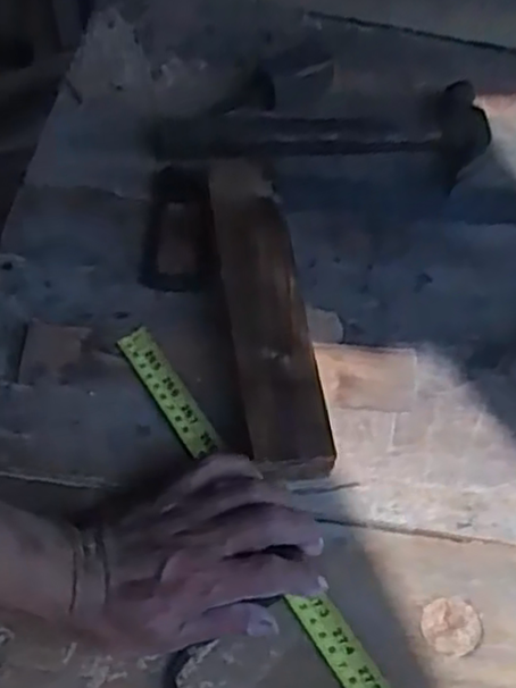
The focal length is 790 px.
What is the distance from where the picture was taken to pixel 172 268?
23.83 inches

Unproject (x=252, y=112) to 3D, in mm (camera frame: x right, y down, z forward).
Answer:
(-6, -187, 692)

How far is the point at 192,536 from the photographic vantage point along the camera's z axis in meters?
0.412

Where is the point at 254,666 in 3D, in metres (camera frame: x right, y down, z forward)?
(-0.001, 0.182, 0.427)

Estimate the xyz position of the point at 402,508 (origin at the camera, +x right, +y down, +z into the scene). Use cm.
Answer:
(9.1, 10.3, 49.7)

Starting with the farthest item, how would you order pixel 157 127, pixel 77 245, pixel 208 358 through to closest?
1. pixel 157 127
2. pixel 77 245
3. pixel 208 358

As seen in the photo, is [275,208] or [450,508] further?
[275,208]

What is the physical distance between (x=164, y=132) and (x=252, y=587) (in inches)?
16.96

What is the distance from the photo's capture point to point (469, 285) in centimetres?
61.4

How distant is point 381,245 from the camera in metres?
0.631

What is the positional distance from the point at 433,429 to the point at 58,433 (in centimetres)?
24.8

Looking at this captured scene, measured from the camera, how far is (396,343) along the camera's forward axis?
575mm

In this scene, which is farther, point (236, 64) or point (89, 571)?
point (236, 64)

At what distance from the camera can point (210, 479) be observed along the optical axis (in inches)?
17.32

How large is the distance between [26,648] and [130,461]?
135mm

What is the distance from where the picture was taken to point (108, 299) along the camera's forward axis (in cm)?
59.2

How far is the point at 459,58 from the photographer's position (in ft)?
2.525

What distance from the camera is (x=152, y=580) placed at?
15.69 inches

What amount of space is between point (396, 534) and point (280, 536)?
10.3 cm

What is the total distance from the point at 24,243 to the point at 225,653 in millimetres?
353

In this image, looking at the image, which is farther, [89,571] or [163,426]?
[163,426]

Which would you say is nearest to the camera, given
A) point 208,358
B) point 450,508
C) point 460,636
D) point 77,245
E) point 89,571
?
point 89,571

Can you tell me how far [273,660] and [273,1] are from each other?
617mm
